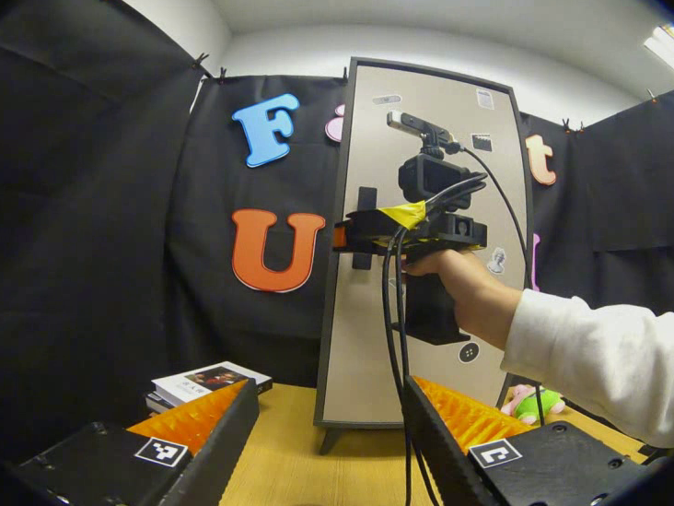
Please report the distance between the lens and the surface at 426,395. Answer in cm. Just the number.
12.6
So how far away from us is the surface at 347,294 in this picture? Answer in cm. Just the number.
46.5
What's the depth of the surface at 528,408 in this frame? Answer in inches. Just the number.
19.7
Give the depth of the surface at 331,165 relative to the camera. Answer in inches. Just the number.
38.3
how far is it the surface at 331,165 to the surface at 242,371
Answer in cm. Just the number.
78.2
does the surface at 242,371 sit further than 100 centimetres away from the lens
Nope.
